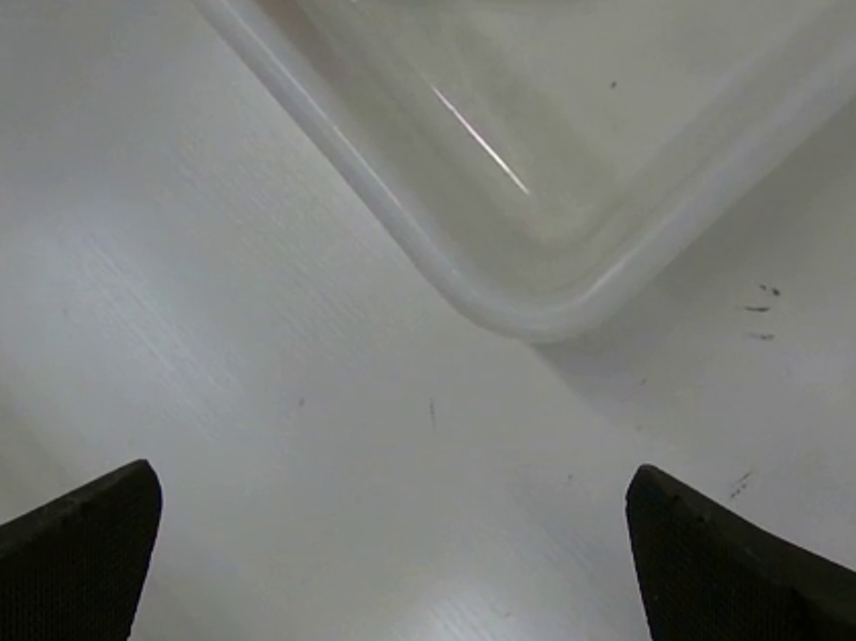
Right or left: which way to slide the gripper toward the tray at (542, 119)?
right
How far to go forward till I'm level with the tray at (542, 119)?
about 27.1 cm
